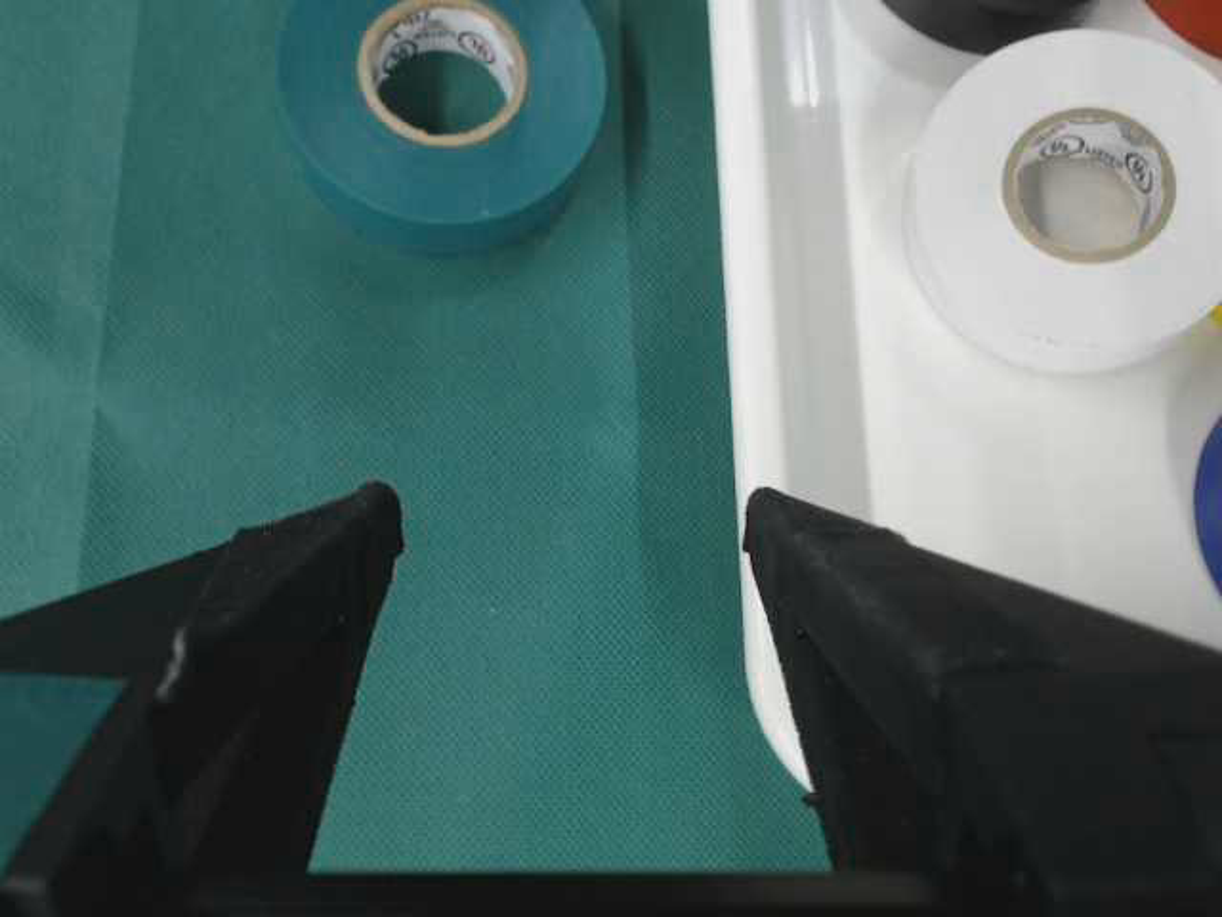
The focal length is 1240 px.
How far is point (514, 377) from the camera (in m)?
0.28
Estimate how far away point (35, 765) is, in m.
0.08
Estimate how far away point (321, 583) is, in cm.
12.2
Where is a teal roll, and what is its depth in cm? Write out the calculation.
Position in the image: (325, 96)
Edges: (291, 126), (600, 126)
Size in the image = 600 - 291 = 309 px
True size ~ 6.7 cm
Distance from the camera = focal length * true size / size in the image = 1240 * 6.7 / 309 = 26.9 cm
